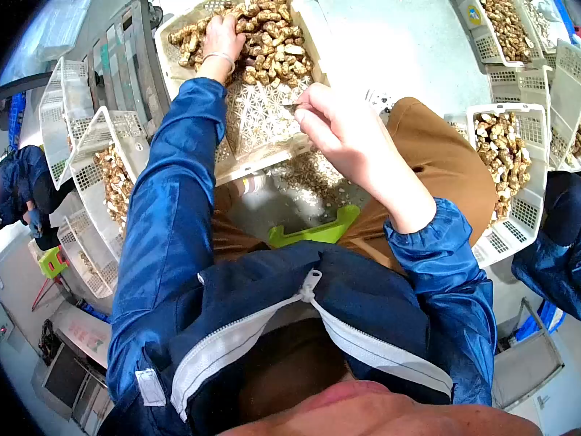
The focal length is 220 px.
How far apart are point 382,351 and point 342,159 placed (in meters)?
0.159

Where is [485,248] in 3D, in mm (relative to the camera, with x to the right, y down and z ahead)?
(621, 98, 506)

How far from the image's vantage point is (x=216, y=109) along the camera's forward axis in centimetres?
30.8

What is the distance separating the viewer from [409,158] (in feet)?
1.090

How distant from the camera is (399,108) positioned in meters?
0.447

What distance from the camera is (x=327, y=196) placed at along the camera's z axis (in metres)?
0.802

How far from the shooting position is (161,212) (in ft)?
0.656

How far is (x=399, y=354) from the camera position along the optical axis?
0.304 ft

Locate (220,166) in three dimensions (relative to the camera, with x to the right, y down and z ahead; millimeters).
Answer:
(-184, -132, 549)

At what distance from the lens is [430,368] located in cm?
8.5

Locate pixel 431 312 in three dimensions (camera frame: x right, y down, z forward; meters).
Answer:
(0.164, 0.114, 0.210)

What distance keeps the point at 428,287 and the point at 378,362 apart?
0.636ft

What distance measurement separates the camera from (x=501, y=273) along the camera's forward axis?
0.787 m

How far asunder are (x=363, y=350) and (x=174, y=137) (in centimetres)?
30.2

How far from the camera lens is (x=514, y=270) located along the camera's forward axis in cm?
59.5

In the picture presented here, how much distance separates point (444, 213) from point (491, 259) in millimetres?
535
